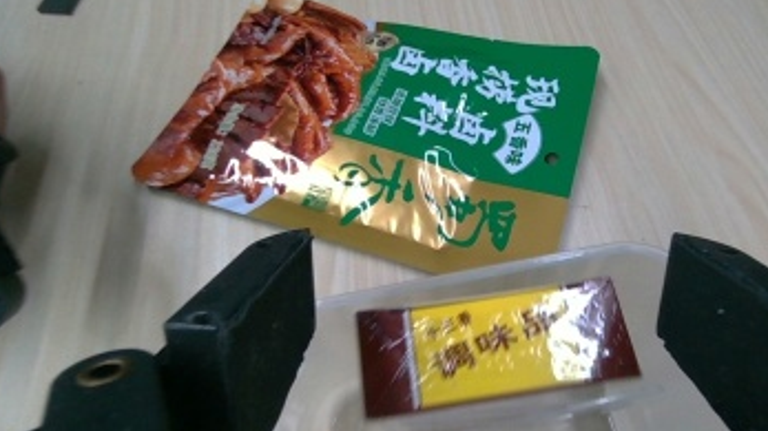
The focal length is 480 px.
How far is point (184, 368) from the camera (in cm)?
6.3
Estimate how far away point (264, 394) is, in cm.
7.4
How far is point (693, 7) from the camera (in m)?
0.340
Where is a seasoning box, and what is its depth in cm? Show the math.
Position in the image: (459, 352)
Edge pixels: (361, 365), (624, 328)
Size in pixels = √((624 − 361)² + (365 − 328)²) = 266 px
Physical size ≈ 5.8 cm
Depth = focal length × physical size ÷ size in pixels = 480 × 5.8 ÷ 266 = 10.5 cm
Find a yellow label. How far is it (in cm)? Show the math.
Position in the image: (501, 345)
Edge pixels: (416, 358), (580, 334)
Size in pixels = √((580 − 416)² + (358 − 334)²) = 166 px
Physical size ≈ 3.6 cm
Depth = focal length × physical size ÷ size in pixels = 480 × 3.6 ÷ 166 = 10.4 cm
